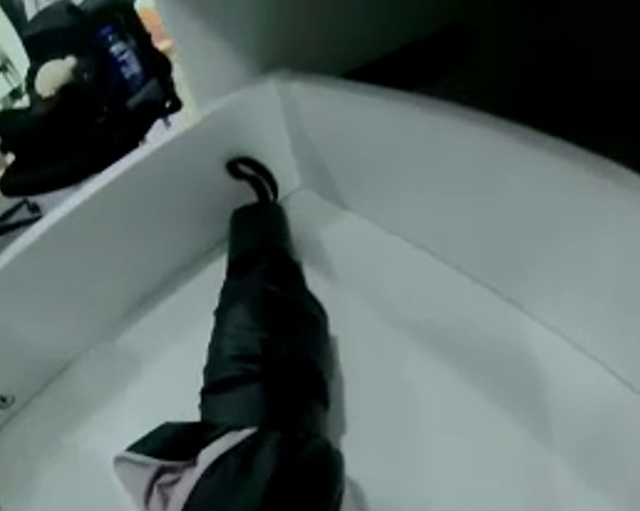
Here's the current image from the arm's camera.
Query: Give me the depth of pixel (65, 214). [millimeters] Number only.
Result: 173
Query: From the camera's viewpoint, is pixel (564, 388) closer in than pixel (8, 430)? (yes/no)
Result: Yes.
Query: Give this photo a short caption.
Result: Folded black umbrella on a pale surface
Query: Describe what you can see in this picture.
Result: A folded black umbrella with a wrist loop lies in the corner of a pale, walled space, with dark items and clutter beyond the edge at the top left.
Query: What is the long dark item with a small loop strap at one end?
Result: A folded umbrella
Query: how far away is pixel (457, 467) from the camera in this shot
[millimeters] Number only.
Result: 124
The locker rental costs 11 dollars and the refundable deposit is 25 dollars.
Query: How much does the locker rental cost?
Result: The locker rental costs 11 dollars.
Query: Which is at a greater distance from the camera, the point @ (539, 375) or pixel (365, 509)?
Result: point @ (539, 375)
